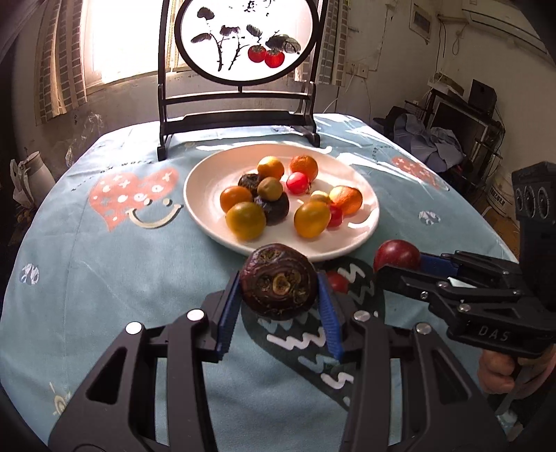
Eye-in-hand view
Q: To pick up the dark wrinkled fruit at (278, 281), how wide is it across? [inches]
A: Best guess: 1.7 inches.
Q: Kindly provide the distance between the red tomato at (398, 253) and the yellow fruit at (311, 218). [inches]
A: The distance is about 4.0 inches.
Q: Roughly how far is the dark wrinkled fruit at (278, 281) from the white plate at (221, 170) in the actual scene? [inches]
A: I'd say 9.8 inches.
Q: Hey, how wide's the yellow fruit at (311, 218)? [inches]
A: 1.5 inches
Q: Let me know the depth of the dark wrinkled fruit at (278, 281). [inches]
A: I'd estimate 4.1 inches.
